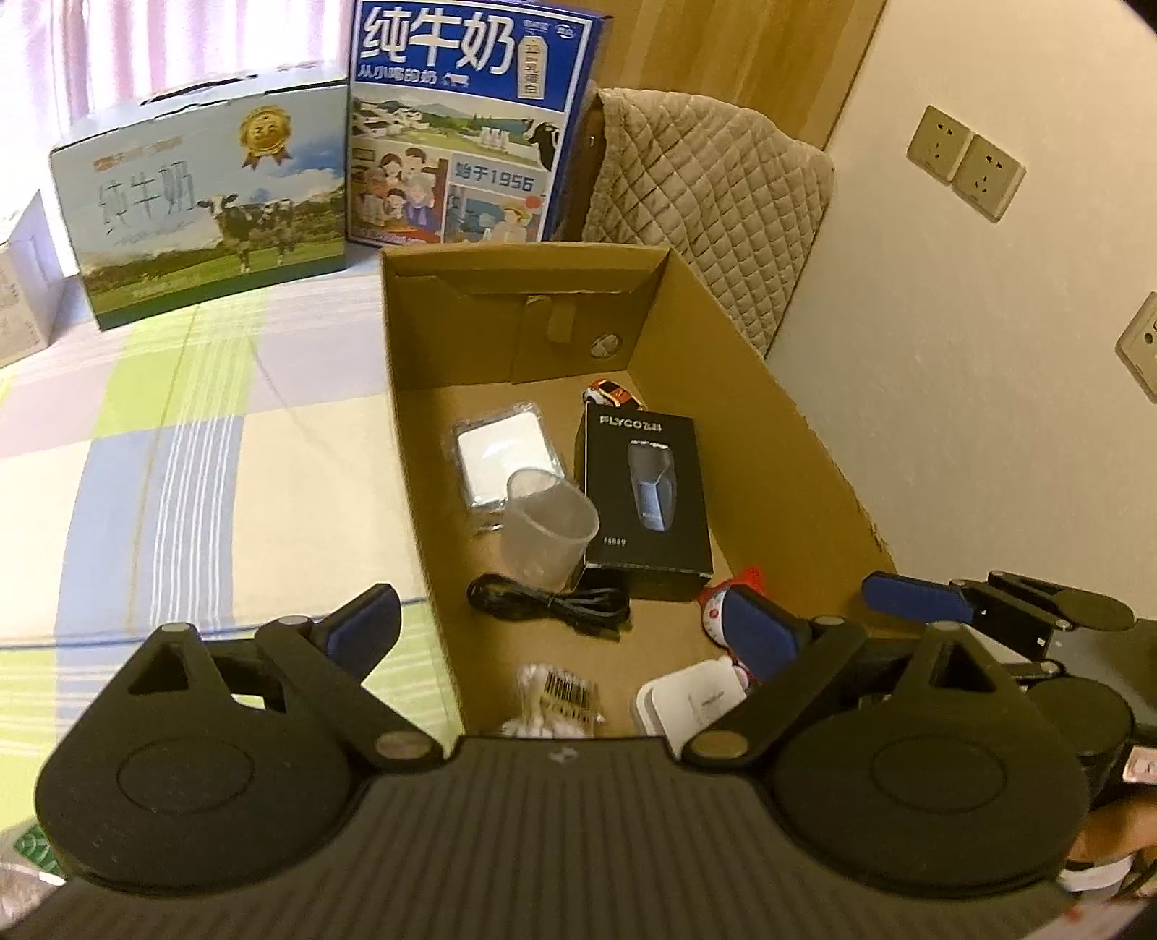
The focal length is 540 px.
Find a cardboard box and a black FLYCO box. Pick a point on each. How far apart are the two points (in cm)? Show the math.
Cardboard box: at (194, 194), depth ~ 34.1 cm
Black FLYCO box: at (636, 461), depth ~ 35.1 cm
Difference in the image plane ~ 43.3 cm
Depth difference = 35.1 - 34.1 = 1.0 cm
Distance = sqrt(difference in the image plane**2 + depth difference**2) = sqrt(43.3**2 + 1.0**2) = 43.3 cm
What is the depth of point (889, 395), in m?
0.679
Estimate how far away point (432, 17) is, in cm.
33.4
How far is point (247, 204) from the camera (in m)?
0.381
